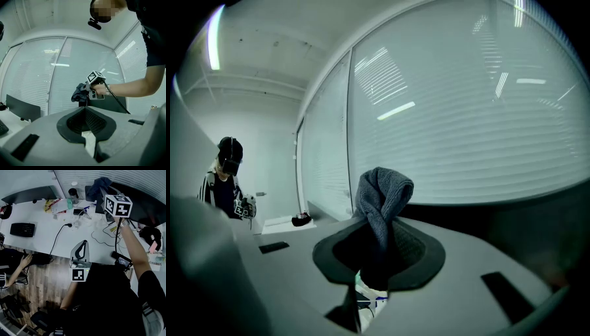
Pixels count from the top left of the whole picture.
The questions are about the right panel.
Point (x=458, y=165) and the dark grey-blue cloth at (x=383, y=189) differ in depth, and the closer of them is the dark grey-blue cloth at (x=383, y=189).
From the viewpoint of this photo, point (x=392, y=222) is 3.5 inches away.
Taking depth into account, the dark grey-blue cloth at (x=383, y=189) and point (x=392, y=222) are 1.3 inches apart.
The camera sees point (x=310, y=117) at a depth of 43.9 inches.
